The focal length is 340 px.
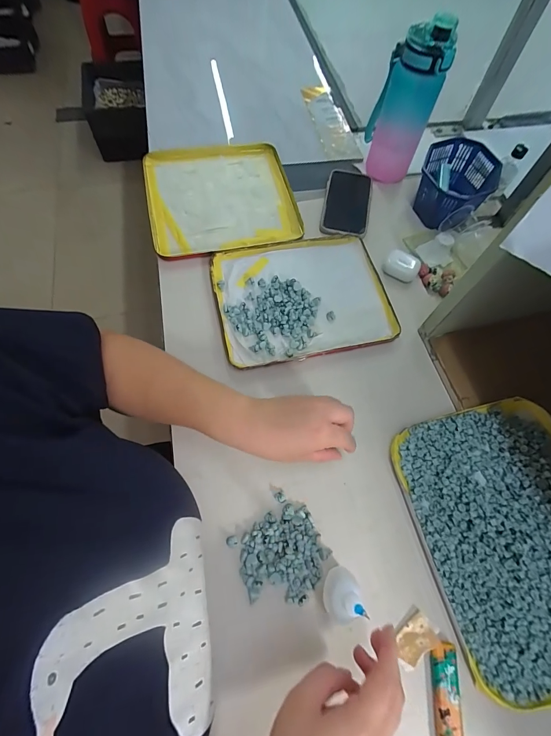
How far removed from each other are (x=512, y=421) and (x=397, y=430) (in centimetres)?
14.4

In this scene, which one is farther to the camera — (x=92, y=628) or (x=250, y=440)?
(x=250, y=440)

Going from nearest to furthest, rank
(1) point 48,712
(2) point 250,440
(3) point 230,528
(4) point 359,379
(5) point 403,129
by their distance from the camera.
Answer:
(1) point 48,712
(2) point 250,440
(3) point 230,528
(4) point 359,379
(5) point 403,129

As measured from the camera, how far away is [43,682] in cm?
17.6

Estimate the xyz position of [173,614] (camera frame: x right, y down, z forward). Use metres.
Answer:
(-0.077, 0.186, 0.255)

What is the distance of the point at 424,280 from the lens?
545 mm

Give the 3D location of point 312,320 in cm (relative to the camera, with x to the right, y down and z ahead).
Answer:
(5.4, -6.9, 49.0)

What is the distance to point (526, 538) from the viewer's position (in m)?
0.35

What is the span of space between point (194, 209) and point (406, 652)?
2.160ft

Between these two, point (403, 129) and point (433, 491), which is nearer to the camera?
point (433, 491)

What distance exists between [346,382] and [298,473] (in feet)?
0.44

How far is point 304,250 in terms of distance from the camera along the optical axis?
1.794 feet

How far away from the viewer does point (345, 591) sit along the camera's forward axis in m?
0.30

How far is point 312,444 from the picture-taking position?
327mm

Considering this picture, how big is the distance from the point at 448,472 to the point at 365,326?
0.21 metres

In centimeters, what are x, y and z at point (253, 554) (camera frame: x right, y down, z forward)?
(-2.3, 19.4, 35.3)

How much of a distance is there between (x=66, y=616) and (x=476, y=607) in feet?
1.22

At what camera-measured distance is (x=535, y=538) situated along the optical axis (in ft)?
1.15

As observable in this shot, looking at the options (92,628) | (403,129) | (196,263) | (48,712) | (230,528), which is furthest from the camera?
(403,129)

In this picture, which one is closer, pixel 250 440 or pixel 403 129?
pixel 250 440

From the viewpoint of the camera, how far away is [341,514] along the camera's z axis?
391mm

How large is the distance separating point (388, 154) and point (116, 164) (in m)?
2.06

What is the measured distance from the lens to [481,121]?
732mm
